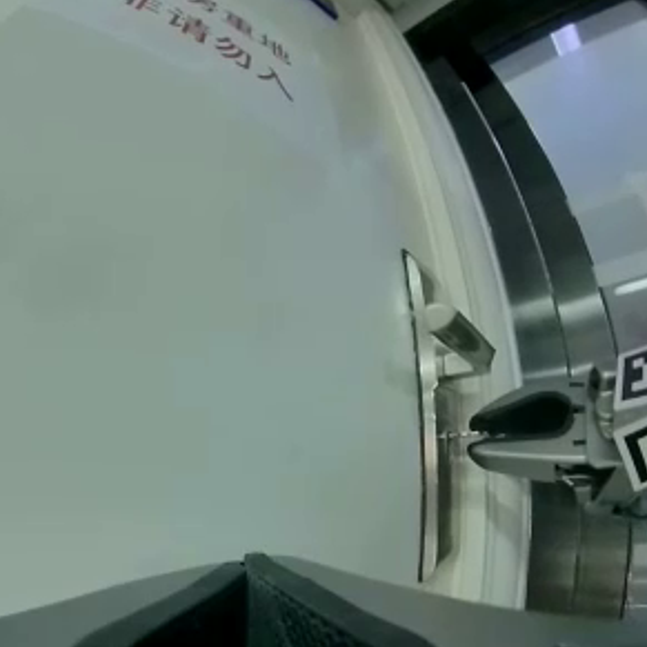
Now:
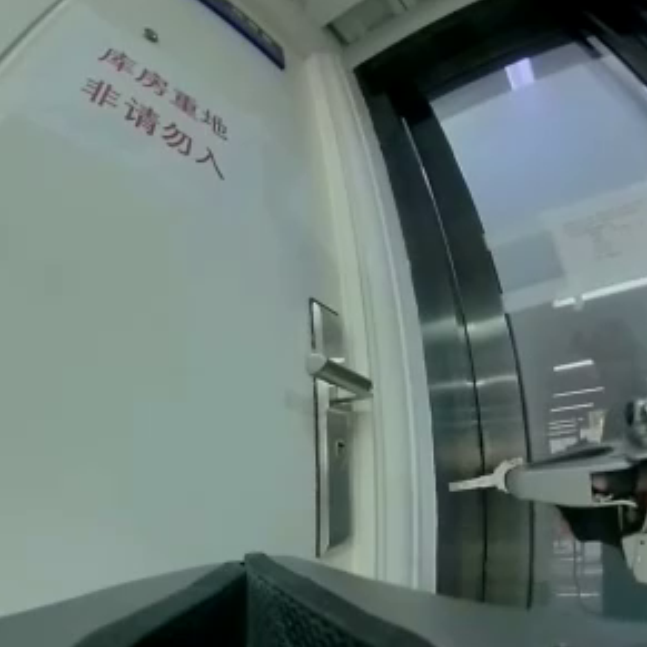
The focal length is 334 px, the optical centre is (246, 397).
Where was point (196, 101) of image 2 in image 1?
[251, 24]
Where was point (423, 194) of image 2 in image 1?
[496, 161]
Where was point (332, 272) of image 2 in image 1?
[419, 228]
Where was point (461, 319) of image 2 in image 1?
[551, 297]
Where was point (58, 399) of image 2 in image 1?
[67, 350]
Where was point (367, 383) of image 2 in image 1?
[490, 352]
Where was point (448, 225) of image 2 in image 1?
[525, 193]
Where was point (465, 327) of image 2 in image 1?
[556, 308]
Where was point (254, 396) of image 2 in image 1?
[350, 366]
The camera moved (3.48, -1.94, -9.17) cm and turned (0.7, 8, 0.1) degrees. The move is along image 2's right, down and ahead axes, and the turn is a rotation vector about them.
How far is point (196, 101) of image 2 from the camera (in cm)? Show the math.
Same point in image 1: (251, 24)
Lens distortion: too large to triangulate
Depth by eye ≈ 35.4 cm
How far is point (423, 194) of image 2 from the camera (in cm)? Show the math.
Same point in image 1: (496, 161)
Lens distortion: too large to triangulate
Depth by eye ≈ 82.2 cm
